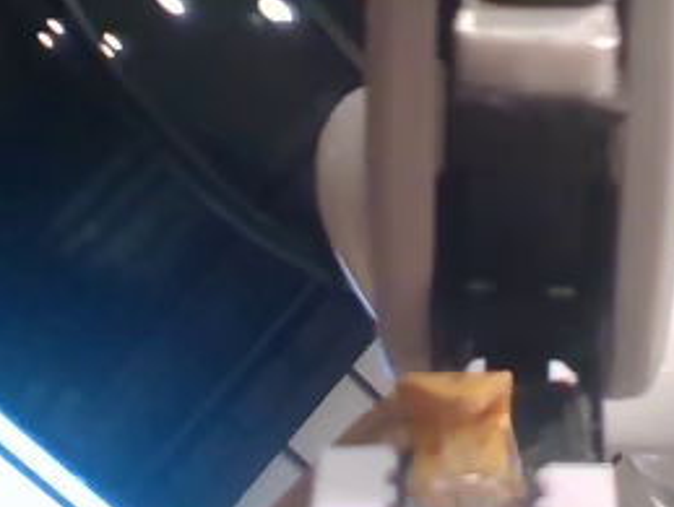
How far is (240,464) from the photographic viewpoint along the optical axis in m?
2.360

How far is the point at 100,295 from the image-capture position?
2516 mm

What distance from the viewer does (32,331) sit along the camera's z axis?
246.6cm

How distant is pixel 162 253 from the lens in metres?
2.559

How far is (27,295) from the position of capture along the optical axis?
8.066 ft

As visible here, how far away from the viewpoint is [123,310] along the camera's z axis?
253.6 centimetres

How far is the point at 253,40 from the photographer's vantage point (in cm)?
253.9

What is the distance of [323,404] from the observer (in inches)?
93.05

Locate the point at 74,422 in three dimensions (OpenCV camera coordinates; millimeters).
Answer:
(-391, 251, 2479)

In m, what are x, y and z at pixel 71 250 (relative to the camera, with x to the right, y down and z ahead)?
(-0.402, -0.006, 2.489)

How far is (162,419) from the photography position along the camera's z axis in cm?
253.9
